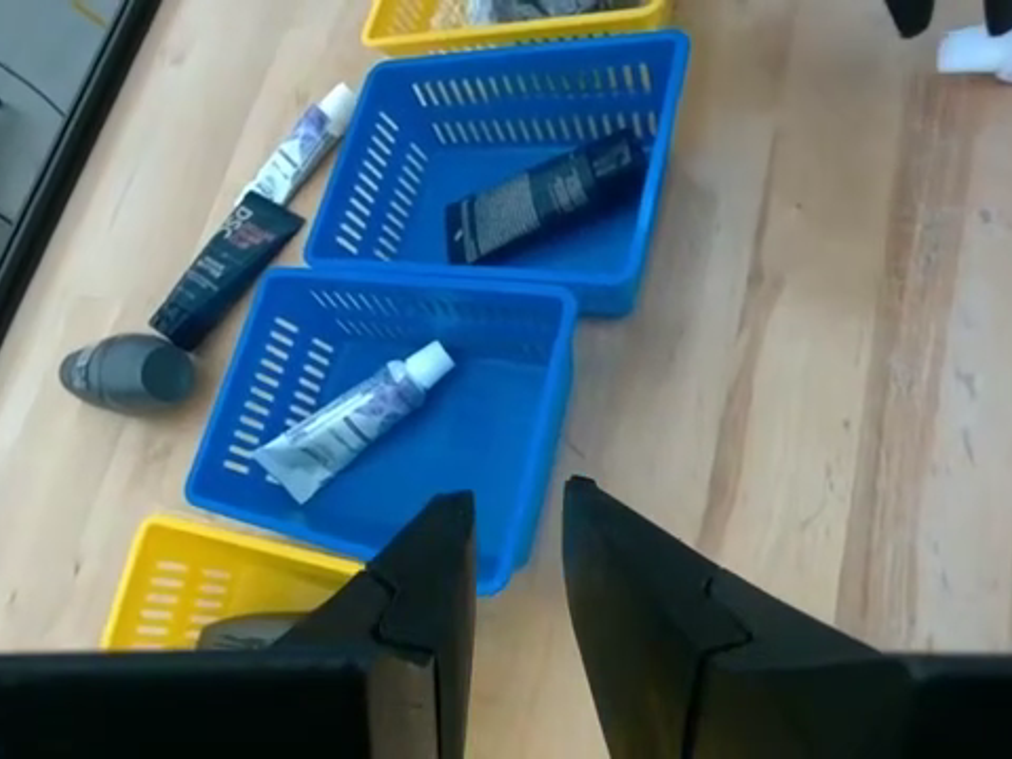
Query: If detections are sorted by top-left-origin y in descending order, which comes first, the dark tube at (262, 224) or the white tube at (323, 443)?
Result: The white tube.
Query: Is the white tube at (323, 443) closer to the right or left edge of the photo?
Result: Left.
